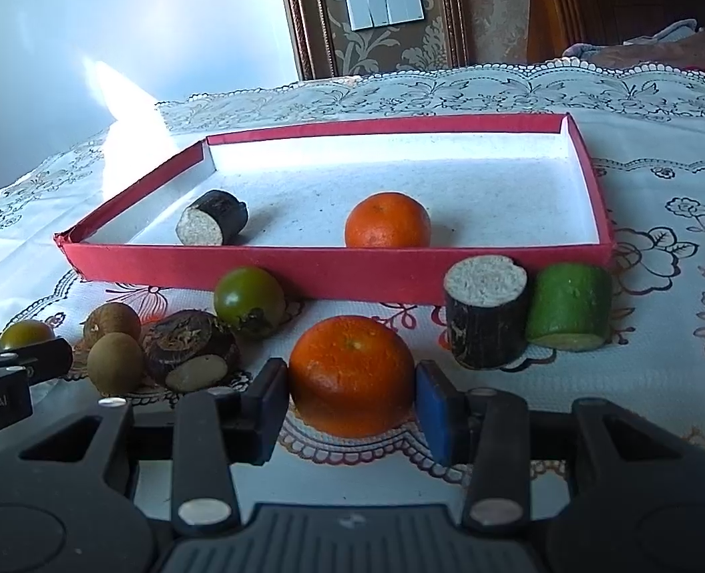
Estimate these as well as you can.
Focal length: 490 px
How far is the orange seen at x=352, y=373 from where the picture was taken? Answer in centimetres. Tell me briefly. 13.5 cm, roughly.
Which is further into the scene, the spot at pixel x=347, y=256 or the dark cylinder seen at x=486, y=310? Answer in a sentence. The spot at pixel x=347, y=256, it's more distant.
In this photo, does the spot at pixel x=643, y=43 lie less than 70 cm from the point the shot was taken from? Reply YES or NO. NO
Depth check: which is nearer the camera, the spot at pixel x=143, y=115 or the green cylinder seen at x=569, y=305? Answer in a sentence. That would be the green cylinder seen at x=569, y=305.
At what distance from the camera does the spot at pixel x=593, y=110 appear? Answer in centimetres. Answer in a sentence. It's roughly 42.0 cm from the lens.
